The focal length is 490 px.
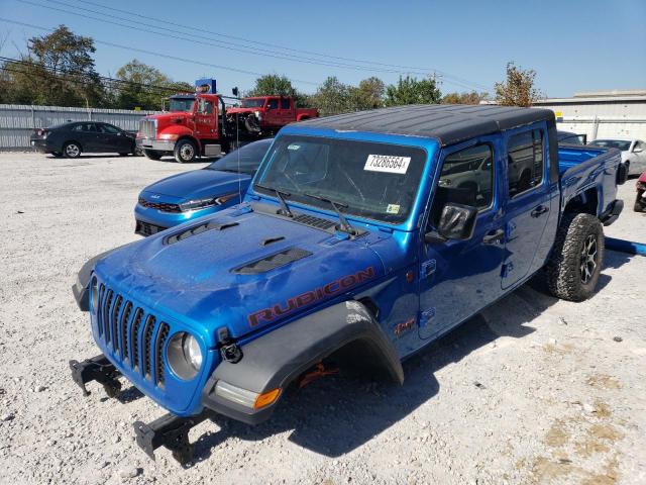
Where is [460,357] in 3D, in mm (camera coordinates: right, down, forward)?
(1116, 928, 3992)

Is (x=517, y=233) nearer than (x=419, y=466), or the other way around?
(x=419, y=466)

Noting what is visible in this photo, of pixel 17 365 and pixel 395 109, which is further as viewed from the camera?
pixel 395 109

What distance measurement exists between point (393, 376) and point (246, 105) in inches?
847

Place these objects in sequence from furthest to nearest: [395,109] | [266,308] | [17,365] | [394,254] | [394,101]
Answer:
[394,101]
[395,109]
[17,365]
[394,254]
[266,308]

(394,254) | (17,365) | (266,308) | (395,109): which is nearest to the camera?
(266,308)

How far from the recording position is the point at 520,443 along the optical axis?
2984 mm

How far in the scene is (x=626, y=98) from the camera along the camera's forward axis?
32.3m

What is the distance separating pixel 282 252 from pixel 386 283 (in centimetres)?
65

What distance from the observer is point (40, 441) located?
9.70 ft

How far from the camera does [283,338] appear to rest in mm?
2404

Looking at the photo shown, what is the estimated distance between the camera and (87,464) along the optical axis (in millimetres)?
2779

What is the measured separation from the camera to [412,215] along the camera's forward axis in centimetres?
309

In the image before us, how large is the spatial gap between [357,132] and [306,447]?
7.01ft

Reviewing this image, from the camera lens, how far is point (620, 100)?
3253 cm

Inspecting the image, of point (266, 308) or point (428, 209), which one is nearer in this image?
point (266, 308)

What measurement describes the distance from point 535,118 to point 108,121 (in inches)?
1094

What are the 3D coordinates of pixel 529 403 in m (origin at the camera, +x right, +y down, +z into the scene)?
(1.41, 1.10, 3.38)

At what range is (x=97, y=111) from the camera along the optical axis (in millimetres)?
27516

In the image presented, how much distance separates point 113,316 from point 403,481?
73.0 inches

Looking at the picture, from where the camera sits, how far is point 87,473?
271 cm

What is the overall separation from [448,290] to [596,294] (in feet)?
9.28

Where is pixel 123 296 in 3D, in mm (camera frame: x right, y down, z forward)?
(-1109, 301, 2742)
